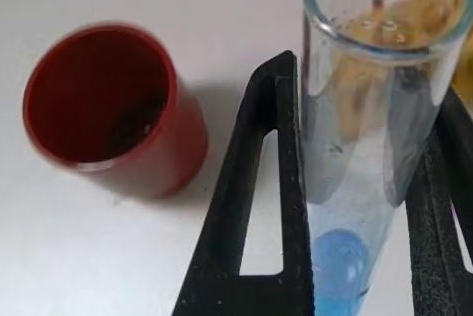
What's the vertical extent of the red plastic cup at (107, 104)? It stands 9.2 centimetres high.
